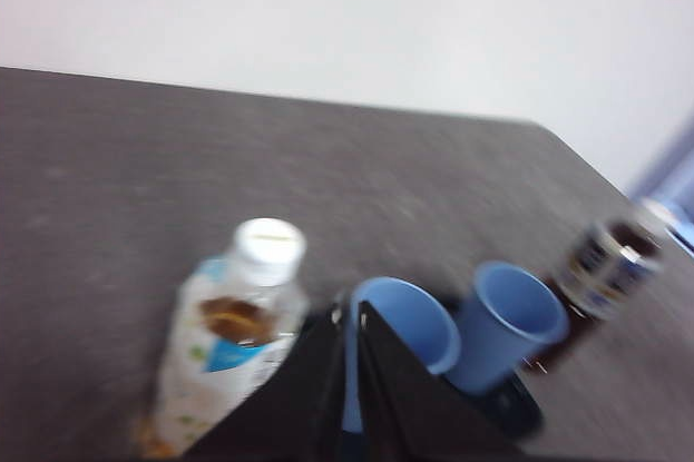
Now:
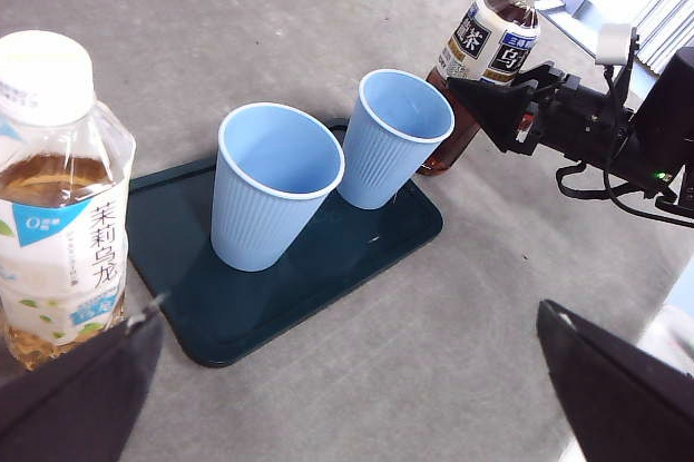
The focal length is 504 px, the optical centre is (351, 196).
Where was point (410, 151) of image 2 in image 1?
[519, 346]
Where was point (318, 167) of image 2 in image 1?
[430, 342]
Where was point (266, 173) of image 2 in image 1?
hidden
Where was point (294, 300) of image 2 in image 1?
out of view
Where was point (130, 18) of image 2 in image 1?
[292, 187]
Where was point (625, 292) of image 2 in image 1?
out of view
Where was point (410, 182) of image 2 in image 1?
[516, 378]
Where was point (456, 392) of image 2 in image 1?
out of view
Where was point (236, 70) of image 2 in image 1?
[367, 241]
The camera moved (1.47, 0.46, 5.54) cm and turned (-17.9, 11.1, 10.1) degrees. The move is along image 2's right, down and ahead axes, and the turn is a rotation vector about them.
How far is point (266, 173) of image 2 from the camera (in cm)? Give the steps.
In image 1: hidden, so can't triangulate
Depth by eye ~ 37.2 cm
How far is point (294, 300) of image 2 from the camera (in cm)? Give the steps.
In image 1: out of view, so can't triangulate
Depth by eye ~ 37.9 cm
